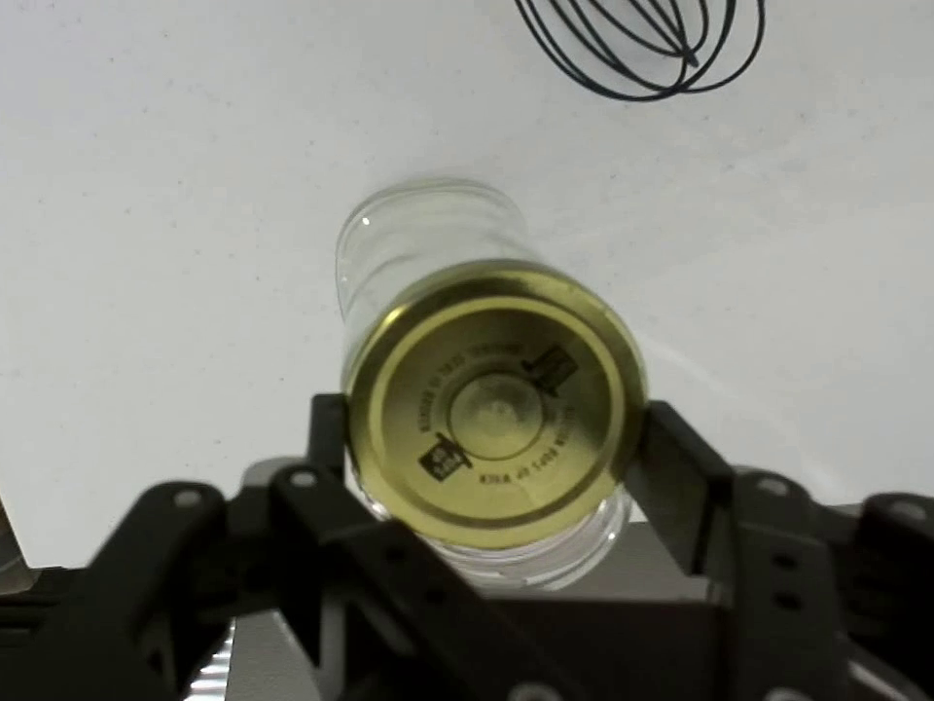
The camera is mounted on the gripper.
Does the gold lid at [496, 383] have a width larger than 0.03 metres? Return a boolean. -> True
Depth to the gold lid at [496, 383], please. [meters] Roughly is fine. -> 0.15 metres
